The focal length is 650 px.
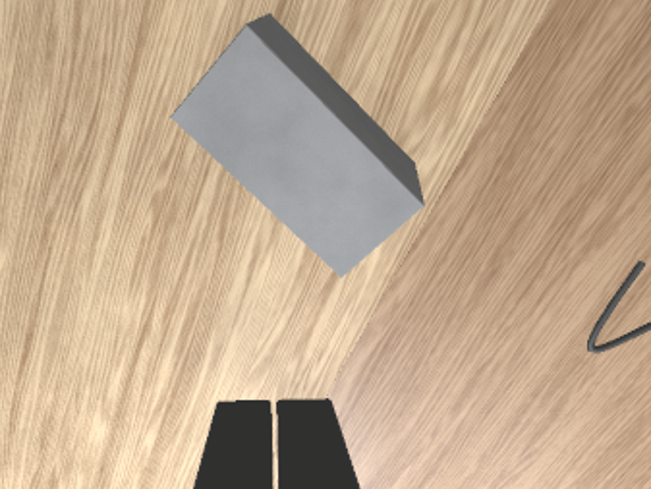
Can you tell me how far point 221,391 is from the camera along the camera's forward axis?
524 millimetres

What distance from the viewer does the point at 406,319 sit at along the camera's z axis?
1.605 feet

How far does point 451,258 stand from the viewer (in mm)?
469

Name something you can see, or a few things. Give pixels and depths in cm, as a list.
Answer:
- block (302,145): 35.6 cm

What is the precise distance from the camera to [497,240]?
0.463 metres

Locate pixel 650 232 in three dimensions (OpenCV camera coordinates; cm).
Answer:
(21.1, -0.4, 45.6)

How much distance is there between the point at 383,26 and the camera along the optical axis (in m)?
0.418

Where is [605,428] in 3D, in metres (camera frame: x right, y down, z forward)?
(0.215, 0.145, 0.514)

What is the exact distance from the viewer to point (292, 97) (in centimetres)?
34.7

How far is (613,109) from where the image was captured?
0.429m

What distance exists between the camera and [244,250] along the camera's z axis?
47.6 centimetres
